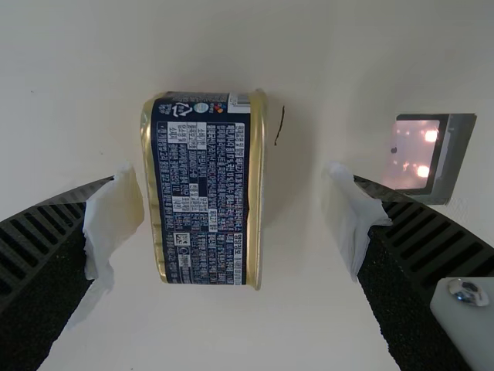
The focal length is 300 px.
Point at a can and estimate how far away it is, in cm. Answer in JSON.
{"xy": [203, 139], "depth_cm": 11.7}
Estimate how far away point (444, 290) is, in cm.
6.3
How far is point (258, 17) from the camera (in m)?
0.15
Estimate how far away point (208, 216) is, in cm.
13.0
